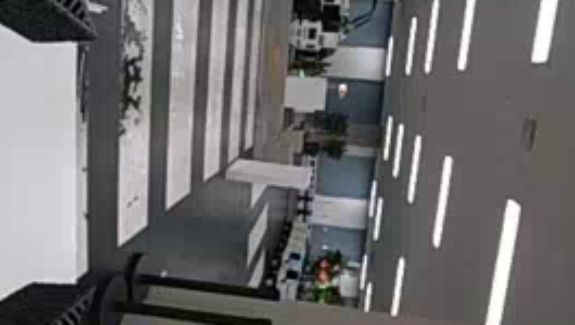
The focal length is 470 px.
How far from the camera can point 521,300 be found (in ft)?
12.24

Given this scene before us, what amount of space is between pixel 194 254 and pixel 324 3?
6.83m

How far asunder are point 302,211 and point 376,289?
3535 mm

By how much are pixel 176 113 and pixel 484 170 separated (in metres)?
3.30

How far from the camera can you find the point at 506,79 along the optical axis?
458.6 centimetres

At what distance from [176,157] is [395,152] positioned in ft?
27.74

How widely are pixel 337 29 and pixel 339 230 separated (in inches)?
252.71

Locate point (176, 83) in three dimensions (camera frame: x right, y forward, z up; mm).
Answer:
(-770, 3230, 550)

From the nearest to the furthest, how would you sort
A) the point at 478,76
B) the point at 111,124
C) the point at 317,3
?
the point at 111,124, the point at 478,76, the point at 317,3

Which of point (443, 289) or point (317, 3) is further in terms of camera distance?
point (317, 3)

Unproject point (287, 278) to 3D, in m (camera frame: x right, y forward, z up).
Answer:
(-0.012, 9.821, -2.422)

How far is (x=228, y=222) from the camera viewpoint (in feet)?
17.83

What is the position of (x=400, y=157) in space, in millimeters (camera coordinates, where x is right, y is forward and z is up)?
(2418, 10299, 116)

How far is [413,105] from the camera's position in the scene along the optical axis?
947.6 cm

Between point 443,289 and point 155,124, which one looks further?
point 443,289

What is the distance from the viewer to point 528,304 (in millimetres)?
3616

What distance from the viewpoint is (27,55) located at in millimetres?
525

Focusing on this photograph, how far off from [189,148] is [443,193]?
4.02 meters

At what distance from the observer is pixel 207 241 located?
451.0 cm

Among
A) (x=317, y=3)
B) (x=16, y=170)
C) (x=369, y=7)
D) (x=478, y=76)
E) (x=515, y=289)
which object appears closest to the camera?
(x=16, y=170)

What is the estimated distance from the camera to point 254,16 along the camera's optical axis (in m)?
5.77

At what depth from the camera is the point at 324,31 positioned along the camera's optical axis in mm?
9554

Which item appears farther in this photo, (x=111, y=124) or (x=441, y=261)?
(x=441, y=261)
